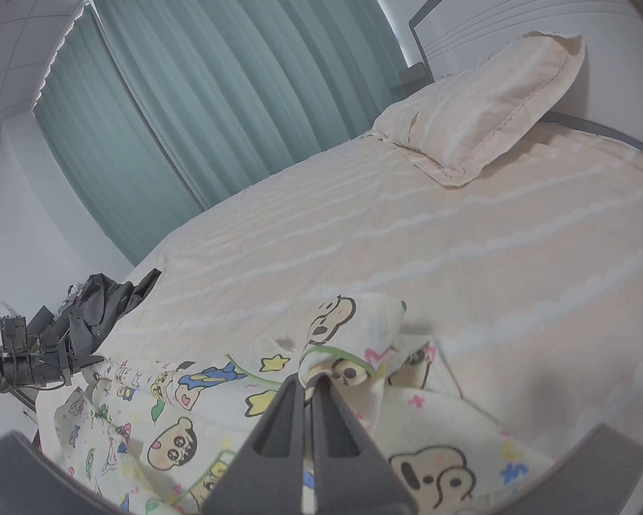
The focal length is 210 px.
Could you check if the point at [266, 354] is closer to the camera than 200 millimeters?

yep

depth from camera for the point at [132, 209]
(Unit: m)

1.577 meters

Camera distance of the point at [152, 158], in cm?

131.6 centimeters

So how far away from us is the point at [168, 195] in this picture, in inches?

59.1 inches

